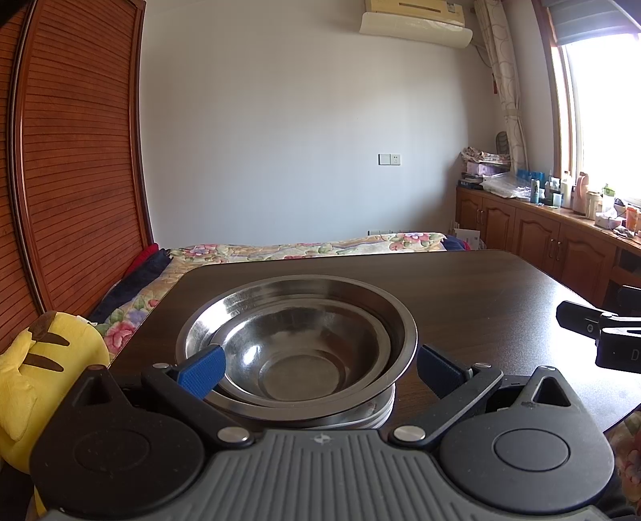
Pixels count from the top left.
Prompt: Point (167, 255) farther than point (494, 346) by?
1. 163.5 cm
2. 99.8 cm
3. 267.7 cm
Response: 2

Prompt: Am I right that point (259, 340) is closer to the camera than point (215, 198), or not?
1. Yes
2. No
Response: 1

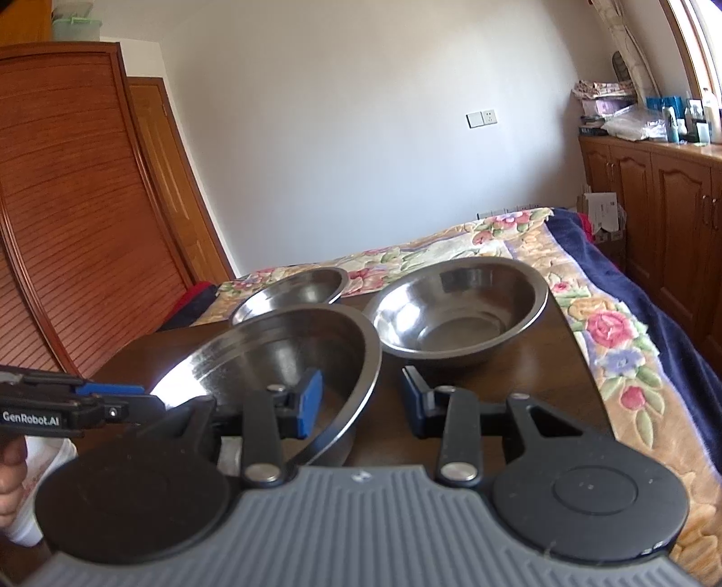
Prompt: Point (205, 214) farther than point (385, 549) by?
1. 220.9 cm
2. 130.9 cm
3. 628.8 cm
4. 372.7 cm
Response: 1

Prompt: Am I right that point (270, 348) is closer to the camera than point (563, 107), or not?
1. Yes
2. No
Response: 1

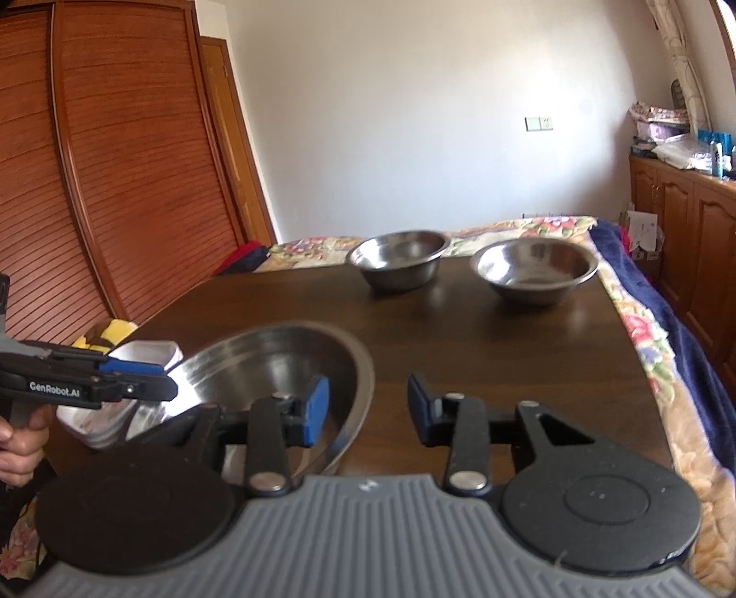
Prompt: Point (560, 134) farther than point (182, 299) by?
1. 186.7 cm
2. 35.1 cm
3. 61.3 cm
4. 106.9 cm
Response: 4

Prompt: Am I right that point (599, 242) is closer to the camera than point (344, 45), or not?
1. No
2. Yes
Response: 2

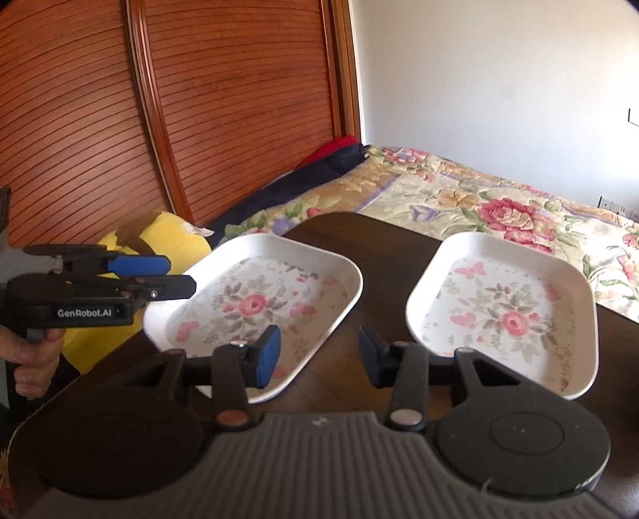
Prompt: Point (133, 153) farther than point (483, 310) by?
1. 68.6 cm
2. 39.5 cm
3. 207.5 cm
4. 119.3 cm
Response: 2

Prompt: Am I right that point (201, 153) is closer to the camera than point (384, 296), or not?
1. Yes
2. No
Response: 2

